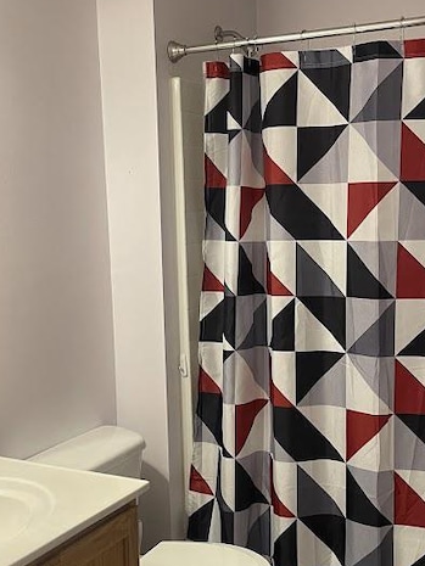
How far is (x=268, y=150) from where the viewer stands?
106 inches

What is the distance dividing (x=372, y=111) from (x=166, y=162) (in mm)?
705

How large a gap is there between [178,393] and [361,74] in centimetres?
122

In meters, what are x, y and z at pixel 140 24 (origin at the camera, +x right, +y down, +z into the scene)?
(-0.23, -0.84, 2.74)

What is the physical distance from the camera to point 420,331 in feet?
8.29

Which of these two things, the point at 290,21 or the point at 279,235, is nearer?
the point at 279,235

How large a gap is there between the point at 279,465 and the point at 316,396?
0.26 m

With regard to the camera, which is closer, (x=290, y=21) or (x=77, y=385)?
(x=77, y=385)

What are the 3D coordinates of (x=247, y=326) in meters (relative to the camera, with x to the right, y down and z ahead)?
(0.12, 0.15, 2.81)

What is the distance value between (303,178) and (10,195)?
2.96 ft

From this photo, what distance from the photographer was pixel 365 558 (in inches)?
104

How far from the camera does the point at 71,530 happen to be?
1723 mm

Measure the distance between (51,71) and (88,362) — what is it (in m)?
0.94

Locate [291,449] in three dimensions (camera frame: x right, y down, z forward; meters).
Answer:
(0.26, 0.54, 2.72)

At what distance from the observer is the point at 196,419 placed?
2901 millimetres

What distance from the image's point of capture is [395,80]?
2.50 metres

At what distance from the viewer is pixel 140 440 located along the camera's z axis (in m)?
2.72

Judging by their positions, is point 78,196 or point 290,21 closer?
point 78,196

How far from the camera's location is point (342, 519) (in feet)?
8.85

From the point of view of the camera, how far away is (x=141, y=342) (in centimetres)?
287

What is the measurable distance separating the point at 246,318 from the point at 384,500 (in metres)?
0.73
